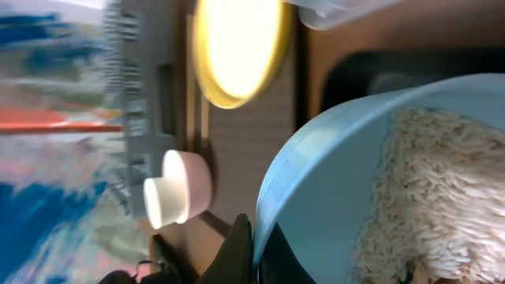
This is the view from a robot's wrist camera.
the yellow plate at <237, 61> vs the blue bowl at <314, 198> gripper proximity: the blue bowl
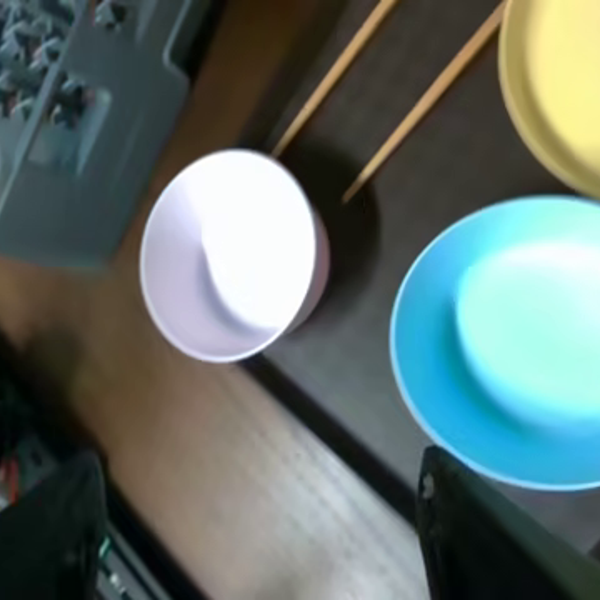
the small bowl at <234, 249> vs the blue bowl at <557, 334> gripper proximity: the blue bowl
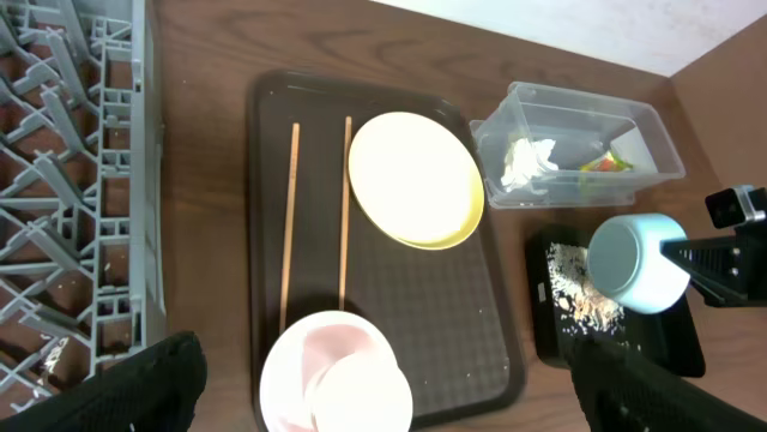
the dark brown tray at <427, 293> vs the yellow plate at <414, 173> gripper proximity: the dark brown tray
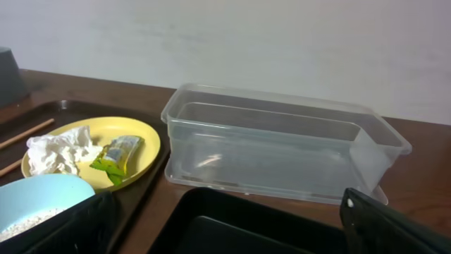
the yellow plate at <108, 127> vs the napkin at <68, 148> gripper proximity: the napkin
